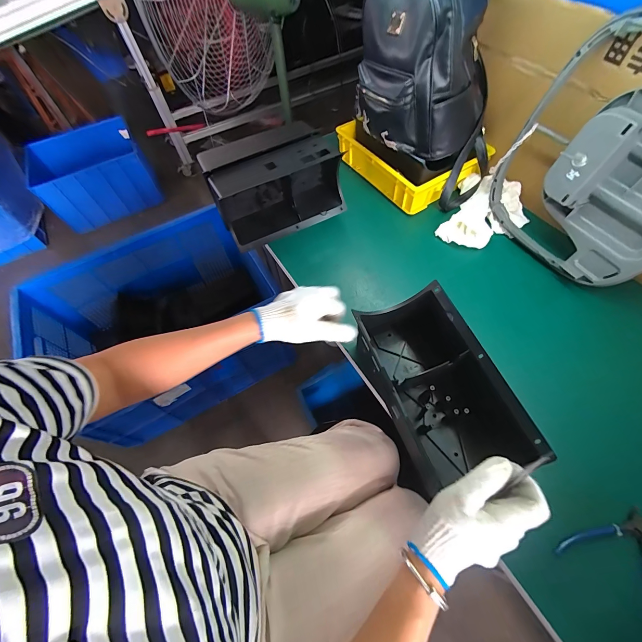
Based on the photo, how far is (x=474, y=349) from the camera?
1.566ft

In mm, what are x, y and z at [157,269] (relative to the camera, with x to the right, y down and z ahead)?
(-722, -226, 1347)

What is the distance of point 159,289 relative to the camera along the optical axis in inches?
57.81

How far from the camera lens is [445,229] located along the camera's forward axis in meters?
0.729

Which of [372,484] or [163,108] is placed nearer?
[372,484]

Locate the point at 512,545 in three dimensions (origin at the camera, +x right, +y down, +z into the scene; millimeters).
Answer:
(191, 224, 305)

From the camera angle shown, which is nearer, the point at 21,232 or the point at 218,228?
the point at 218,228

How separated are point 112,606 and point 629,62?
931 mm

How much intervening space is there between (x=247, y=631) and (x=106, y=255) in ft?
4.124

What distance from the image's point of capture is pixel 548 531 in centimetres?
43.9

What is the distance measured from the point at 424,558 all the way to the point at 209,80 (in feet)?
4.606

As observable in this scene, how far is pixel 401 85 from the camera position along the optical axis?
59.5 centimetres

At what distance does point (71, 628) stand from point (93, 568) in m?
0.028

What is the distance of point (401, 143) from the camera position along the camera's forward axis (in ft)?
2.308

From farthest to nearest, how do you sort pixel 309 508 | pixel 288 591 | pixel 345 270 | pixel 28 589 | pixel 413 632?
1. pixel 345 270
2. pixel 309 508
3. pixel 288 591
4. pixel 413 632
5. pixel 28 589

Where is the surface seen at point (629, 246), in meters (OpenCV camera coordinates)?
(0.557, -0.135, 0.551)

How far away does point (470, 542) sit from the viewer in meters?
0.301

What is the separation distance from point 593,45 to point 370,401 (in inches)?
42.99

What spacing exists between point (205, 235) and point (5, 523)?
4.163ft

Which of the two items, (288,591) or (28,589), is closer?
(28,589)

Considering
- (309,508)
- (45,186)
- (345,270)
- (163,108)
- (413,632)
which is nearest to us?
(413,632)

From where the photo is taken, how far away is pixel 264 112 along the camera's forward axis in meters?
2.074

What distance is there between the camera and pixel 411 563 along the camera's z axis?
30.9 cm
